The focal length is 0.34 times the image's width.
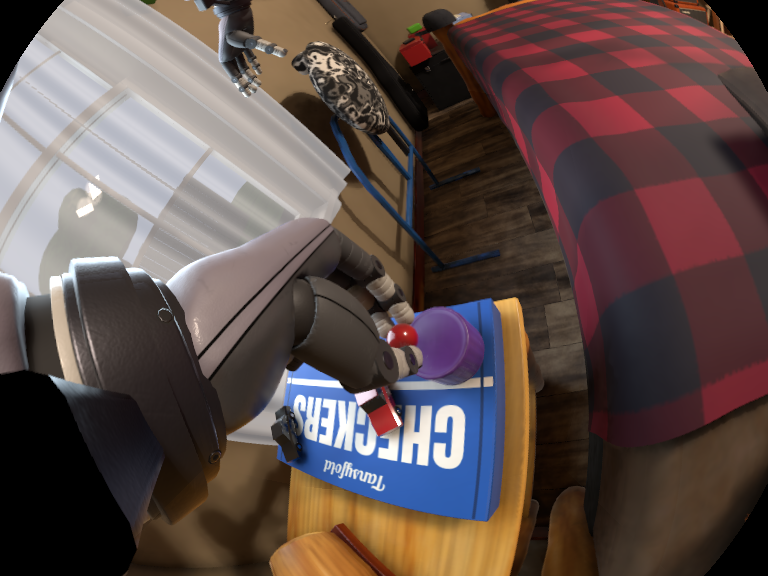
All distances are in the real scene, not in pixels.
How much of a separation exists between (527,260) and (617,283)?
30.72 inches

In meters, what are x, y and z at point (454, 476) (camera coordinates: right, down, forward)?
(0.056, 0.149, 0.163)

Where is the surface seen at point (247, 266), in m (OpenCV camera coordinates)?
(-0.035, -0.006, 0.061)

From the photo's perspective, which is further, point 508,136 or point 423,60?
point 423,60

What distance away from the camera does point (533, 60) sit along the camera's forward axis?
345 millimetres

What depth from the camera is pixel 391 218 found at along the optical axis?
40.55 inches

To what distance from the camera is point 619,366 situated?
0.152m

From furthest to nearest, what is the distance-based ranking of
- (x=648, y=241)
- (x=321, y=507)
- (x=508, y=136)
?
(x=508, y=136) → (x=321, y=507) → (x=648, y=241)

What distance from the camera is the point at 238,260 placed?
6.0cm

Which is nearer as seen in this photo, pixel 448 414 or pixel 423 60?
pixel 448 414

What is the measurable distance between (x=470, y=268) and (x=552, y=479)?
83.5cm

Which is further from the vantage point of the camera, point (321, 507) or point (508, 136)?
point (508, 136)

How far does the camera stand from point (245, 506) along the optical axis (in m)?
0.324

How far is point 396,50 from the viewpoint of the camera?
5.310 ft

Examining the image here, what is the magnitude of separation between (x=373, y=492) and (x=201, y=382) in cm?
23.2

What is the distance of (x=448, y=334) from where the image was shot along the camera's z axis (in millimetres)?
182

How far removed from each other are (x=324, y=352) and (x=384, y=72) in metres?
1.792

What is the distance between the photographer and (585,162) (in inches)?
8.37

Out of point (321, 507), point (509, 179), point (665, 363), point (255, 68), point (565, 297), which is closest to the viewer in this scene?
point (665, 363)

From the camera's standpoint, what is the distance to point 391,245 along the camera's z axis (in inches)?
38.64

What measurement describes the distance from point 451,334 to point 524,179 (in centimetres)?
116.0

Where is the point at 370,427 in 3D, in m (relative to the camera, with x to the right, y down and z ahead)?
(-0.013, 0.136, 0.228)

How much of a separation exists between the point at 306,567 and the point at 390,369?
0.250 meters
